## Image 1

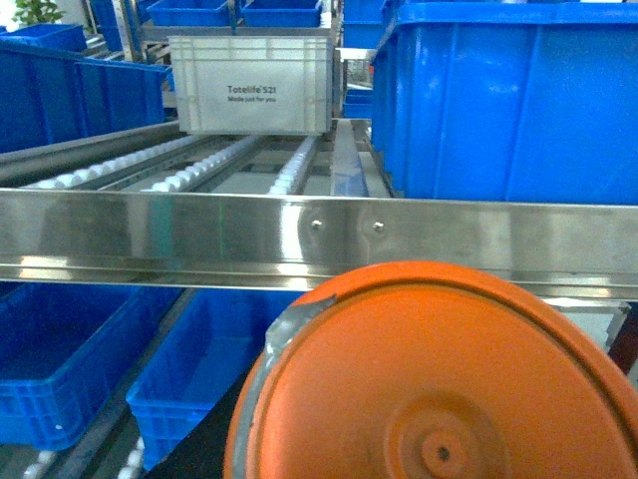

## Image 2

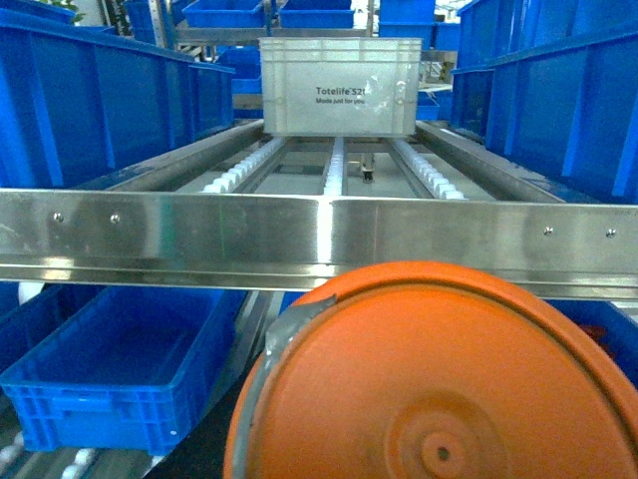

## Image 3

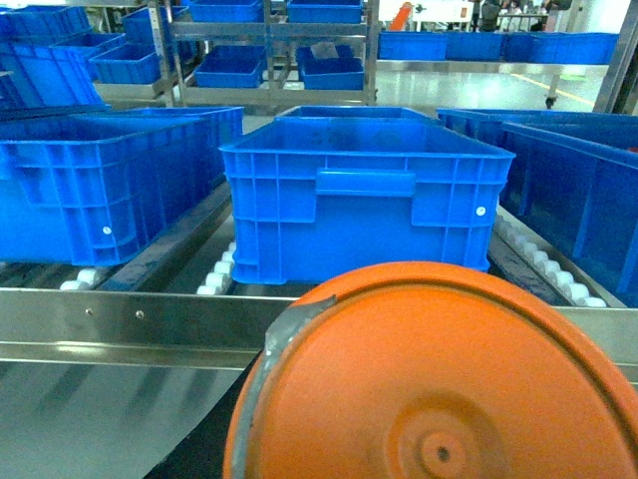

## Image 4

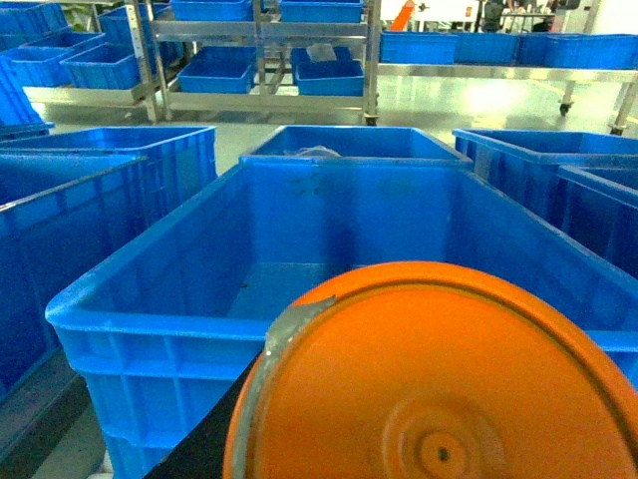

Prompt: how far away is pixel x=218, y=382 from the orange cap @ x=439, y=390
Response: Best guess: 14.6 cm.

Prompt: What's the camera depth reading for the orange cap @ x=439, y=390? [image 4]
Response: That's 7.9 cm.

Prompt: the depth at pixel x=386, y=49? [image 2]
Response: Looks like 92.5 cm.

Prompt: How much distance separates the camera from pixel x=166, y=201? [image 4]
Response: It's 74.2 cm away.

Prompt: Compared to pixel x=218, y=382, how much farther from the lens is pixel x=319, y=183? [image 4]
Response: It's 37.4 cm deeper.

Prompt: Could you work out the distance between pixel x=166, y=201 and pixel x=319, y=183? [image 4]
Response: The distance is about 33.2 cm.

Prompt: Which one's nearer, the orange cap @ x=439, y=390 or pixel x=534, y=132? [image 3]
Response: The orange cap @ x=439, y=390 is closer.

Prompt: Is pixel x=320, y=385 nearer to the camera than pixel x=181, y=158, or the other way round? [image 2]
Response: Pixel x=320, y=385, I think.

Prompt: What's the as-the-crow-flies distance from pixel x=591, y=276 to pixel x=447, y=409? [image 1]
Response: Roughly 38.4 cm.

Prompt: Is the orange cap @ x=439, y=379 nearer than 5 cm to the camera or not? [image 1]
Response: No.

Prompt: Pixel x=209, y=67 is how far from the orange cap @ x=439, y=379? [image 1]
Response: About 102.6 cm, straight-line.

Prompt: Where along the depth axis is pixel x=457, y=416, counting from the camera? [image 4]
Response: About 7.6 cm from the camera.

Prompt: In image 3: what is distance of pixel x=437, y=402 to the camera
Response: It's about 9.2 cm away.

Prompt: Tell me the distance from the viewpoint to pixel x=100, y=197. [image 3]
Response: I'd estimate 48.7 cm.

